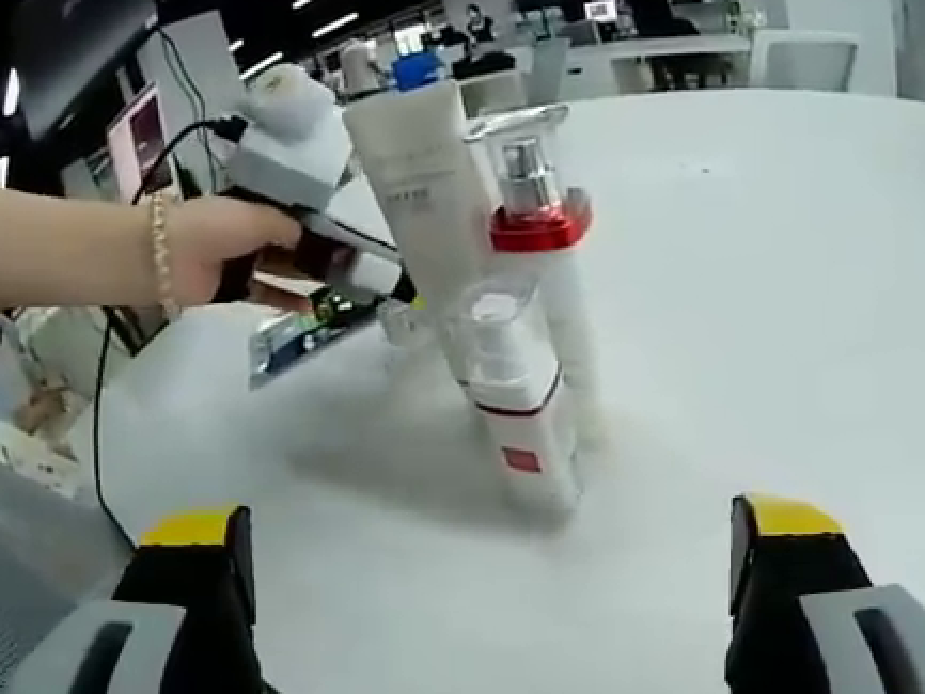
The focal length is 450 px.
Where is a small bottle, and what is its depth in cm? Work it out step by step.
Position in the image: (518, 393)
Edges: (480, 410), (565, 390)
Span in the image = √((565 − 480)² + (410 − 390)²) = 87 px
Actual span ≈ 3.2 cm
Distance from the camera = focal length × actual span / span in the image = 450 × 3.2 / 87 = 16.6 cm
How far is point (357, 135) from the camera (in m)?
0.187
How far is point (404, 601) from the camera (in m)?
0.182
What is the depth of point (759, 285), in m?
0.297
